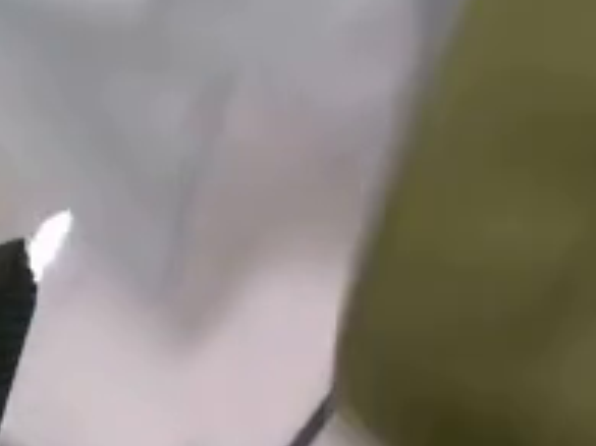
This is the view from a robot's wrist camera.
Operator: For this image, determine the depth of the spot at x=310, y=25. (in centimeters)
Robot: 72.7 centimeters
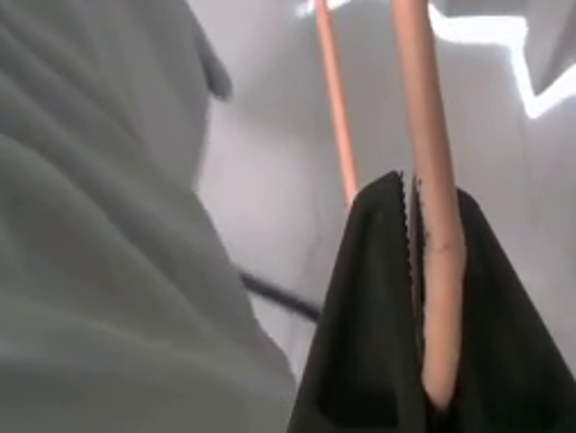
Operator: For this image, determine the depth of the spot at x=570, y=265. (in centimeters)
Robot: 110.0 centimeters
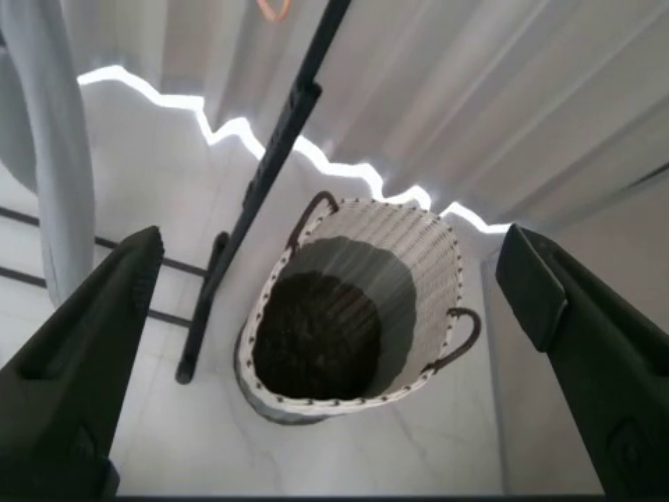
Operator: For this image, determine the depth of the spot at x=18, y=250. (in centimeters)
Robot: 99.8 centimeters
